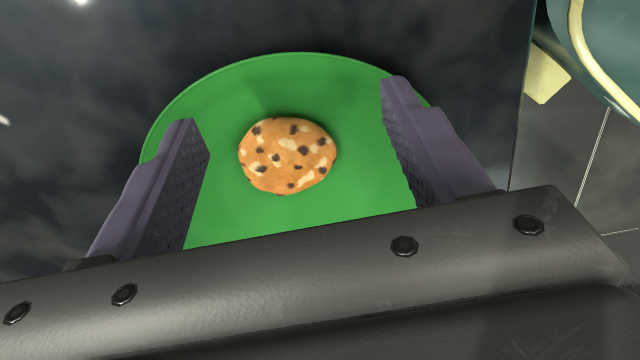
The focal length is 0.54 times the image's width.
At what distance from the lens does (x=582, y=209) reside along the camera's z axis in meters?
0.928

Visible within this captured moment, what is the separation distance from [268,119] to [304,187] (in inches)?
2.16

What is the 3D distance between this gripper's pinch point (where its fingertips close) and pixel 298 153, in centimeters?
6.3

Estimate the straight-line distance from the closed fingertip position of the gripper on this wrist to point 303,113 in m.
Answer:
0.055

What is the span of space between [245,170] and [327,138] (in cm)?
5.5

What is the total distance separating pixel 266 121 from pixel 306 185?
0.053 m

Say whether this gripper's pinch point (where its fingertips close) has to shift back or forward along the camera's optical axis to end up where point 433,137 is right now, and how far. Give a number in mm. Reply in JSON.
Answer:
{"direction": "back", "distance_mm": 46}

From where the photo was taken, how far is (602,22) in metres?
0.365

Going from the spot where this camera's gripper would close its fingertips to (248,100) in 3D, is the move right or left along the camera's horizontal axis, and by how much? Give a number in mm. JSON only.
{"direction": "left", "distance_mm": 26}

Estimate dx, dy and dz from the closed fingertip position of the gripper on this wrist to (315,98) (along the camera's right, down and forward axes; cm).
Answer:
(1.0, -1.9, 4.6)

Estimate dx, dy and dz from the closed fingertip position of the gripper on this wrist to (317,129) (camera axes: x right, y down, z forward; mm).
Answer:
(11, -3, 54)

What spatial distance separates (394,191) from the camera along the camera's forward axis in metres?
0.245

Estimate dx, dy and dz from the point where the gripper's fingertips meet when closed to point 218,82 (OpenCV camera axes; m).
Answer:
(-0.038, -0.023, 0.028)

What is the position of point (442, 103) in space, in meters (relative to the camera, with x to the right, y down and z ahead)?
(0.074, -0.046, 0.214)

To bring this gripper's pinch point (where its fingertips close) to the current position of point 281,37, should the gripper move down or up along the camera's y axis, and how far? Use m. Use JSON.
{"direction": "up", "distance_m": 0.048}

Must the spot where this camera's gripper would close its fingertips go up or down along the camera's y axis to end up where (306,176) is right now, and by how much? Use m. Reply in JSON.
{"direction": "down", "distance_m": 0.024}

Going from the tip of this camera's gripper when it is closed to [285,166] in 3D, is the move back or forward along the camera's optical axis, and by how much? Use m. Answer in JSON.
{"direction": "forward", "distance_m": 0.069}

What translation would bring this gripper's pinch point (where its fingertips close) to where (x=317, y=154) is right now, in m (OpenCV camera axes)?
(0.011, 0.010, 0.064)

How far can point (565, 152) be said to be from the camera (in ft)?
2.643

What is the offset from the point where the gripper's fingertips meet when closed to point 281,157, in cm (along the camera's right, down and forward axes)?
(-1.1, 1.2, 6.3)
